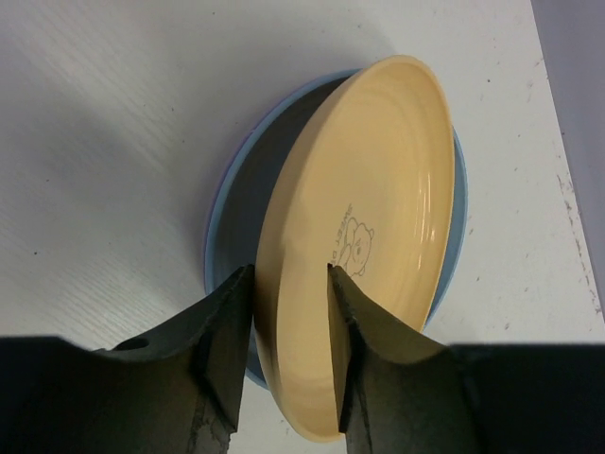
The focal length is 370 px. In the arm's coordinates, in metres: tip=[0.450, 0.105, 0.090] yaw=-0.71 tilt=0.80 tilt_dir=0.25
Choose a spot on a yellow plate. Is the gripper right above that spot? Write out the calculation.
Yellow plate: at (362, 196)
Going straight down, the gripper lands at: (226, 248)
Offset right in the picture ≈ 0.074 m
Offset up in the picture ≈ 0.028 m
Picture right, in the arm's axes = (cos(yaw), sin(yaw)) = (cos(-0.71), sin(-0.71)) = (0.758, -0.652)
Picture up, in the arm's axes = (-sin(yaw), cos(yaw)) = (0.652, 0.758)
Move = offset right × picture right + offset up × picture up = 0.074 × (0.758, -0.652) + 0.028 × (0.652, 0.758) = (0.074, -0.027) m
Target = tip + move = (0.450, 0.105) + (0.074, -0.027) = (0.524, 0.078) m
Length of the move = √(0.074² + (-0.027)²) = 0.079 m
Lined up (within 0.02 m)? 0.079 ≥ 0.02, so no
